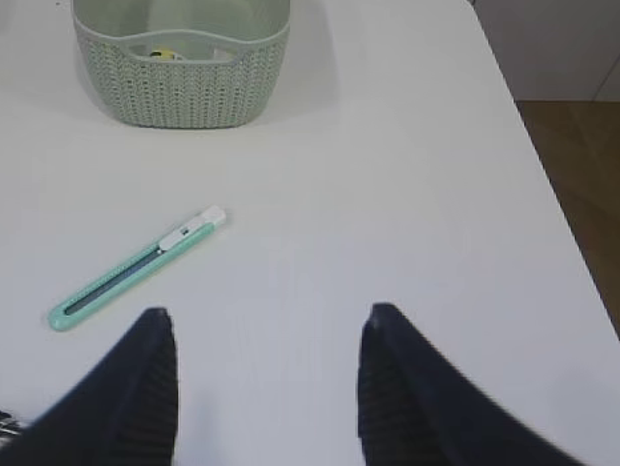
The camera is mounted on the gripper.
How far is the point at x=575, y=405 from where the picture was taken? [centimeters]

About 39.5 cm from the camera.

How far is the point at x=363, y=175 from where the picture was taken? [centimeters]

About 48.1 cm from the camera.

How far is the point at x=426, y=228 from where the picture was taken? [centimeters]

About 45.8 cm from the camera.

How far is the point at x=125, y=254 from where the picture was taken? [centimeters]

About 41.4 cm from the camera.

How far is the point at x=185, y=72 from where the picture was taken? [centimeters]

About 42.5 cm from the camera.

